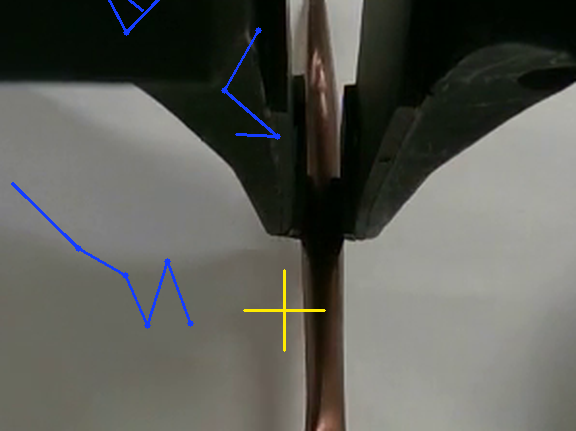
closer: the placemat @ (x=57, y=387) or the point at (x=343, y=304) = the placemat @ (x=57, y=387)
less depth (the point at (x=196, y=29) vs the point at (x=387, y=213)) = the point at (x=196, y=29)
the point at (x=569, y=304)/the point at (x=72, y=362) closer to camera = the point at (x=72, y=362)
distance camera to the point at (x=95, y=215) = 147 mm
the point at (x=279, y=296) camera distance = 144 mm
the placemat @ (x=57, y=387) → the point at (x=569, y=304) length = 103 mm
